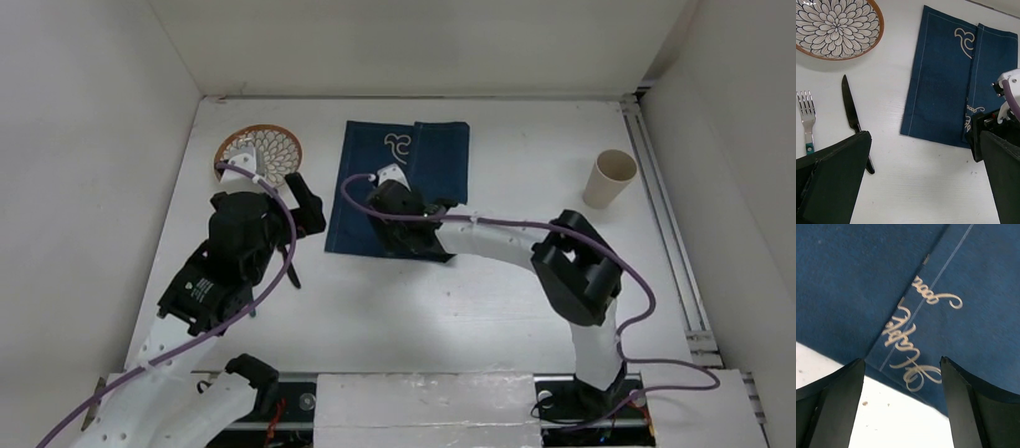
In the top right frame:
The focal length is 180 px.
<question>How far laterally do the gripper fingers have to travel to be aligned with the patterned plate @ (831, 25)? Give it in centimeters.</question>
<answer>21.8 left</answer>
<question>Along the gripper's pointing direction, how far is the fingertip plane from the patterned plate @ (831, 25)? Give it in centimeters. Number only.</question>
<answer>32.7</answer>
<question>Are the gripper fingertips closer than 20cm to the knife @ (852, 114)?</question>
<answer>nope</answer>
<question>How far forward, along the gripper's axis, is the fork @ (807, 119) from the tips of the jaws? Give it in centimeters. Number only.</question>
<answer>13.0</answer>
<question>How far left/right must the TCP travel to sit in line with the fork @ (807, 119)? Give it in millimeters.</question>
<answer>232 left</answer>
